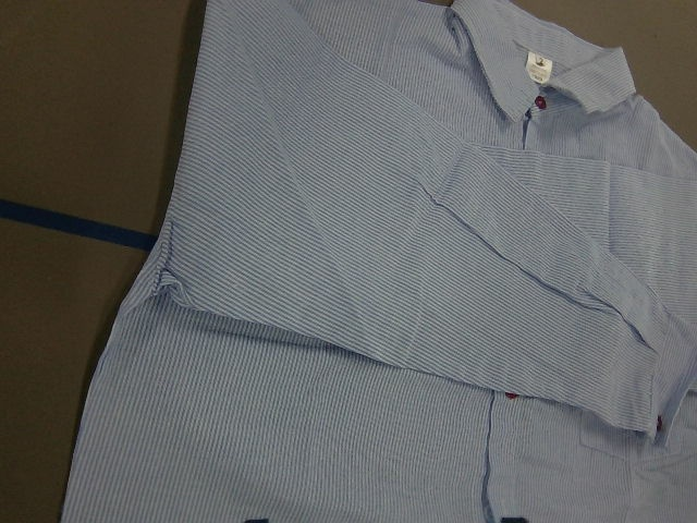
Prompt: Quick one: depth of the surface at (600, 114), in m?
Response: around 0.456 meters

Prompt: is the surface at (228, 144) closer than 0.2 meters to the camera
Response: no

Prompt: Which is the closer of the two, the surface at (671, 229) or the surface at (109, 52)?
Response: the surface at (109, 52)

